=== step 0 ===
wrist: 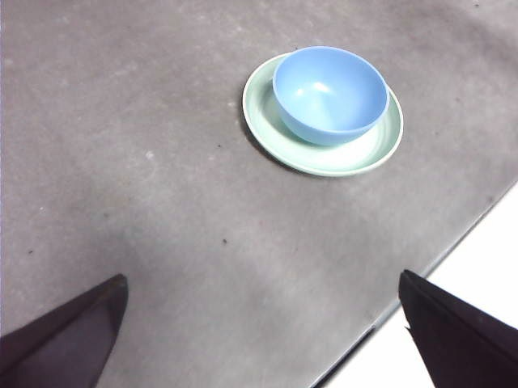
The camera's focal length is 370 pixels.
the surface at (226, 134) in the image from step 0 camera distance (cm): 44.4
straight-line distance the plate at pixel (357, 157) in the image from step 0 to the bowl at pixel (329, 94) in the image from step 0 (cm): 10.0
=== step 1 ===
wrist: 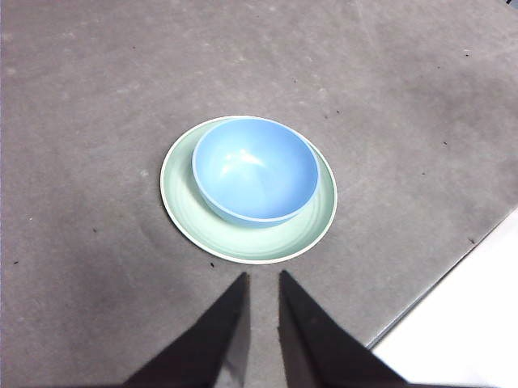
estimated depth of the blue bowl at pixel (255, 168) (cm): 44.8
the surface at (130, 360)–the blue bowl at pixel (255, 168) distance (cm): 24.2
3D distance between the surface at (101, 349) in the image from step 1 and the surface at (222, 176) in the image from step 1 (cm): 21.7
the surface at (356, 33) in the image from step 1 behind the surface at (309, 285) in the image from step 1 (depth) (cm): 27.1
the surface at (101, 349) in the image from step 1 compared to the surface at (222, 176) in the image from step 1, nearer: surface at (101, 349) in the image from step 1
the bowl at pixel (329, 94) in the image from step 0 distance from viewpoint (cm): 48.8
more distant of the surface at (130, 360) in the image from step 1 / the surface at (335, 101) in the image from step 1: surface at (335, 101) in the image from step 1
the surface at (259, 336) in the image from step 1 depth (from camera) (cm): 34.9
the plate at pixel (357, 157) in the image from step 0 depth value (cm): 44.7
